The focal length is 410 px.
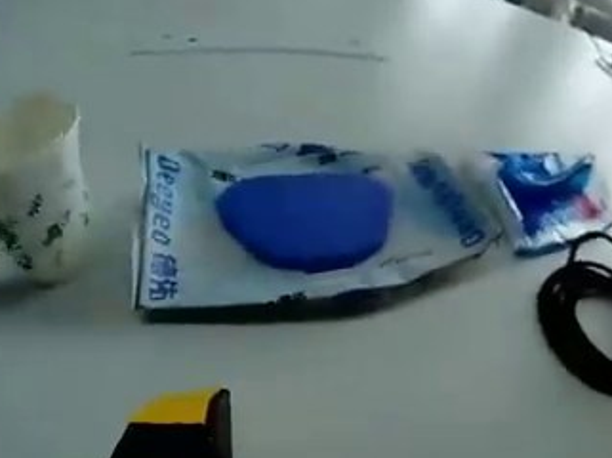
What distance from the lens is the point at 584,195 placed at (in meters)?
0.31

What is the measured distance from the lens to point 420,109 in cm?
37.5

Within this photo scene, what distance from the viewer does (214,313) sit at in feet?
0.66

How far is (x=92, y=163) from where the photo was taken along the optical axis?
0.863ft

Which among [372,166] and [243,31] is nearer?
[372,166]

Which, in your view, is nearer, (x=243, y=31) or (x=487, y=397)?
(x=487, y=397)

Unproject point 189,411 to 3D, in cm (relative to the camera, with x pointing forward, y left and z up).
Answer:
(9.9, 3.4, -4.7)

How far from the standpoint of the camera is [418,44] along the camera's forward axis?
509 millimetres

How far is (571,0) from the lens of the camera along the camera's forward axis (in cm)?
150.2

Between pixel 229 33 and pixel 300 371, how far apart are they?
15.63 inches

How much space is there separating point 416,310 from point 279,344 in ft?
0.26

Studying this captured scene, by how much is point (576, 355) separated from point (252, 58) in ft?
1.29

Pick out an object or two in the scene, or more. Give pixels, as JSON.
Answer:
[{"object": "white paper cup", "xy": [27, 186]}]

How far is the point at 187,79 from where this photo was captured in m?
0.35

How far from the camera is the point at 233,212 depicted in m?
0.23

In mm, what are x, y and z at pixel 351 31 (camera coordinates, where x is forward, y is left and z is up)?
(499, -48, 264)

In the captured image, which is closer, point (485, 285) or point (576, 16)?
point (485, 285)

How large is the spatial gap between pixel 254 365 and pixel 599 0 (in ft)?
9.39
